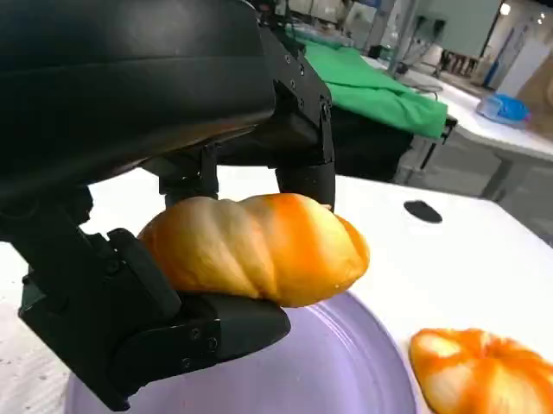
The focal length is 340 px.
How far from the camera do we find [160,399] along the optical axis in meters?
0.19

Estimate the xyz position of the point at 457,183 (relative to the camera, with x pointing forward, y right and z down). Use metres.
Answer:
(2.172, 1.131, -0.162)

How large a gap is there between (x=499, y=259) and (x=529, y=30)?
17.339ft

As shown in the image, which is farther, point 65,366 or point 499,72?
point 499,72

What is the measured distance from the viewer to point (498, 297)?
0.36 meters

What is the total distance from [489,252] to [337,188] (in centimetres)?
21.8

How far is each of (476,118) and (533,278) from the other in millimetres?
682

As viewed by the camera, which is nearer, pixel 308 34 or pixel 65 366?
pixel 65 366

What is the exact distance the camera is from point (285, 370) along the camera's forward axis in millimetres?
226

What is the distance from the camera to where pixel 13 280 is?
9.33 inches

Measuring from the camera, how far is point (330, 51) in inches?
41.67

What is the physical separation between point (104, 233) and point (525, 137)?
40.96 inches

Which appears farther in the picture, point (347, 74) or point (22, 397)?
point (347, 74)

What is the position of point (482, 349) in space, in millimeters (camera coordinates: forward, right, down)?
(250, 149, 106)

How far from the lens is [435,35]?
1.08 m

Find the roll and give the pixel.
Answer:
[260,247]

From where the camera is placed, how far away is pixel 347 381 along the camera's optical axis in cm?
22.7

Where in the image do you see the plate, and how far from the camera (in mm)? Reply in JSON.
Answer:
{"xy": [320, 370], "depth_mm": 231}

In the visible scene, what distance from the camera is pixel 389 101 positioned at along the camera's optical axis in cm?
69.9
